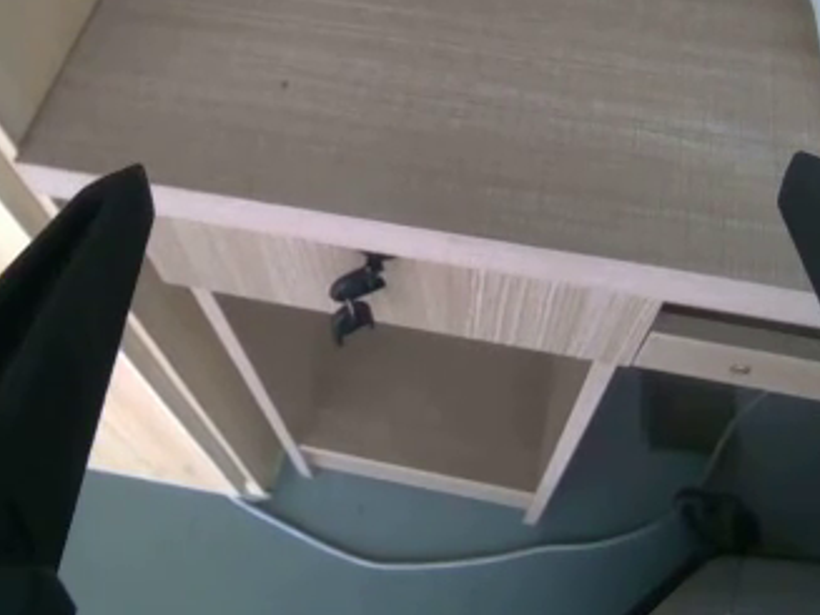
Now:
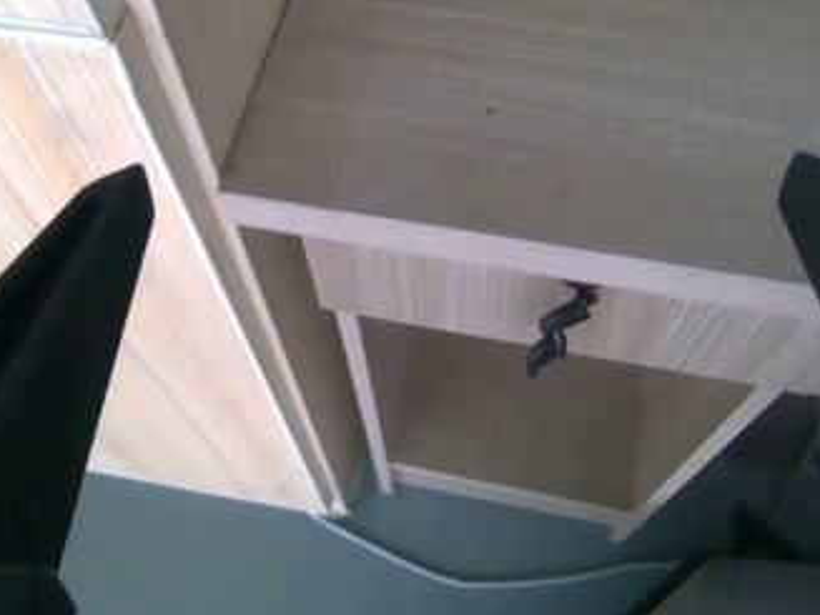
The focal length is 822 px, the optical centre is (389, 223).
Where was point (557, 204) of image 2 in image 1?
[334, 173]
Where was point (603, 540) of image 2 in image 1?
[516, 523]
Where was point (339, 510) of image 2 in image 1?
[256, 493]
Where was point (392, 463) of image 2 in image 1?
[302, 445]
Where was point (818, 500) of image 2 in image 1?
[731, 485]
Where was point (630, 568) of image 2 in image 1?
[549, 550]
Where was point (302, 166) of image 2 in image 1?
[97, 138]
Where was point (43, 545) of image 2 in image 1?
on the gripper
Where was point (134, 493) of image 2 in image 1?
hidden
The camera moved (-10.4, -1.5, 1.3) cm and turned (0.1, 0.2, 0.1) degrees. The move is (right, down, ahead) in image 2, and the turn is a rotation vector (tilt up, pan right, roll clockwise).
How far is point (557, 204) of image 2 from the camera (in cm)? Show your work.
Same point in image 1: (334, 173)
Lens distortion: small
Corrected for the turn = (334, 173) rotated by (-0.1, -0.2, -0.1) degrees = (331, 175)
Parallax in x = 331 - 557 = -226 px
Pixels from centre = 331 - 389 = -58 px
Depth = (focal length * move right - pixels from centre * move ahead) / parallax = (822 * (-10.4) - (-58) * 1.3) / (-226) = (-8548.8 - (-75.4)) / (-226) = -8473.4 / (-226) = 37.5 cm
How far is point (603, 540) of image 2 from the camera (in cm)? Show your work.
Same point in image 1: (516, 523)
Lens distortion: small
Corrected for the turn = (516, 523) rotated by (-0.1, -0.2, -0.1) degrees = (514, 524)
Parallax in x = 514 - 603 = -89 px
Pixels from centre = 514 - 389 = 125 px
Depth = (focal length * move right - pixels from centre * move ahead) / parallax = (822 * (-10.4) - 125 * 1.3) / (-89) = (-8548.8 - 162.5) / (-89) = -8711.3 / (-89) = 97.9 cm
